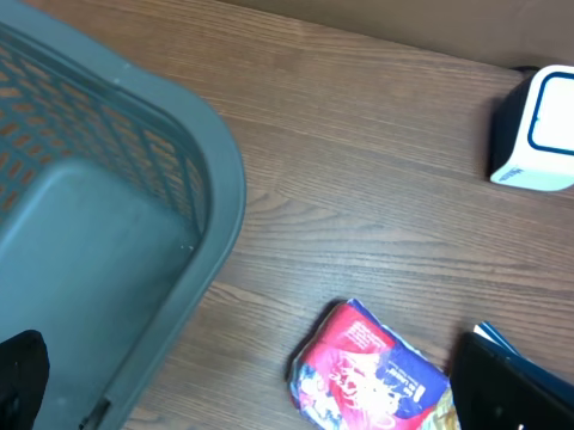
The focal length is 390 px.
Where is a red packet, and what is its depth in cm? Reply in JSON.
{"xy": [373, 376], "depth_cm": 38.8}
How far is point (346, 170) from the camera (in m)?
0.497
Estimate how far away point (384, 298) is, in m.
0.463
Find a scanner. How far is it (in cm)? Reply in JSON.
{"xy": [551, 129], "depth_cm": 42.5}
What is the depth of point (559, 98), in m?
0.421
